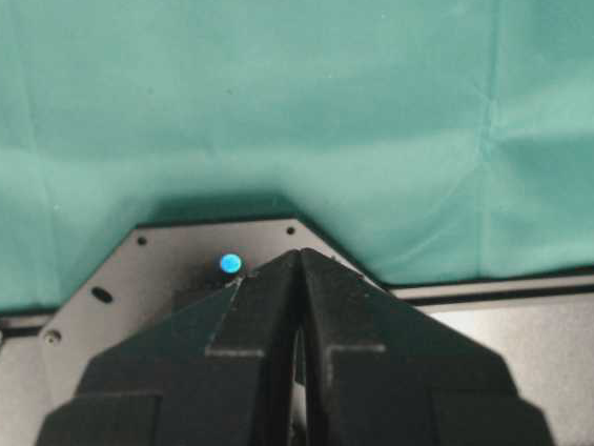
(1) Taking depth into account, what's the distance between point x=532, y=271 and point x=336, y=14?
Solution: The distance is about 18.6 cm.
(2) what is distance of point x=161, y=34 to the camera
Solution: About 31.6 cm from the camera.
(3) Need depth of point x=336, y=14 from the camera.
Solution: The depth is 32.0 cm.
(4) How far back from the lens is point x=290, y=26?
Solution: Maybe 32.0 cm.
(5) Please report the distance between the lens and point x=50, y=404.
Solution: Point x=50, y=404 sits about 40.0 cm away.
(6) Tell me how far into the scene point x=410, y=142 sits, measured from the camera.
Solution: Maybe 35.1 cm.
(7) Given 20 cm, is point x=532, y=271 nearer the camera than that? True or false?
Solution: false
